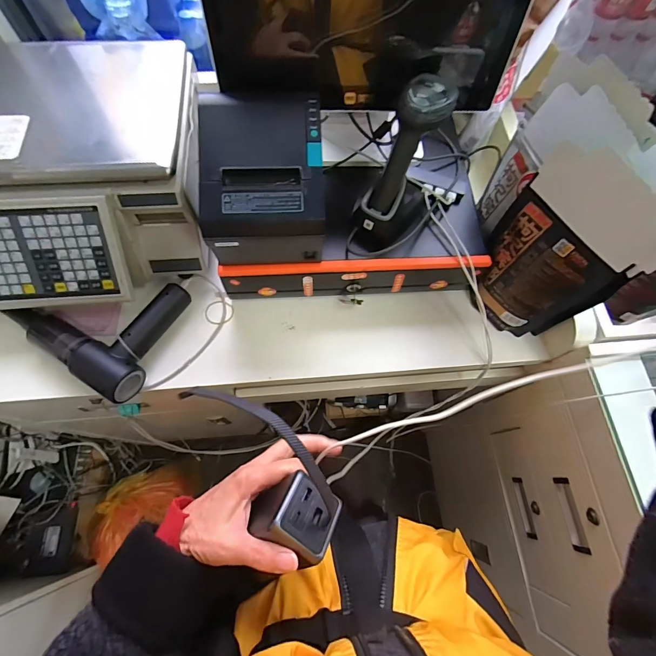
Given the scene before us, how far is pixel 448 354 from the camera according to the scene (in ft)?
1.974

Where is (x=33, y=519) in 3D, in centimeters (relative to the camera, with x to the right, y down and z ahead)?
(-77.4, 50.4, 95.1)

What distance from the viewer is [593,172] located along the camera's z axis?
1.298 feet

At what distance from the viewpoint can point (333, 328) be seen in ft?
1.996

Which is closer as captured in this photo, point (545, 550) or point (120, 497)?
point (545, 550)

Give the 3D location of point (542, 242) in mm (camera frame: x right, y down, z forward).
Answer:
(279, -111, 470)

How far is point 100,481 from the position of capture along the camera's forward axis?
3.567 ft

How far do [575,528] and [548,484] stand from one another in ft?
0.239

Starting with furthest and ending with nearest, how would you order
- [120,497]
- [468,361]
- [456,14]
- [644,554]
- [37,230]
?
[120,497] → [456,14] → [468,361] → [37,230] → [644,554]

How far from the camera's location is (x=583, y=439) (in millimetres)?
530

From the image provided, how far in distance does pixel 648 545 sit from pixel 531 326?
1.139ft

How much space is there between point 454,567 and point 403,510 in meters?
0.941

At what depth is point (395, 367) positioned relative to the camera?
616 mm

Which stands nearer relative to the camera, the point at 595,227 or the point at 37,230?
the point at 595,227

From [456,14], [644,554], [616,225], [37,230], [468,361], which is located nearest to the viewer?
[644,554]

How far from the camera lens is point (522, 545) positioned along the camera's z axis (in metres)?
0.707

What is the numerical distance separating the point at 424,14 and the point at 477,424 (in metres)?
0.877

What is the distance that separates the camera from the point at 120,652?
0.255 m

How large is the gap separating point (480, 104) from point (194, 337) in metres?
0.543

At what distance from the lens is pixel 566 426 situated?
1.861 ft

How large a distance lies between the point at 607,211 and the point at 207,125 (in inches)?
18.09

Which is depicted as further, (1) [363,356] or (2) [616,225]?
(1) [363,356]

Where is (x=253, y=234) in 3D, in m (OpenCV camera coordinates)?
(-0.091, -0.114, 0.441)
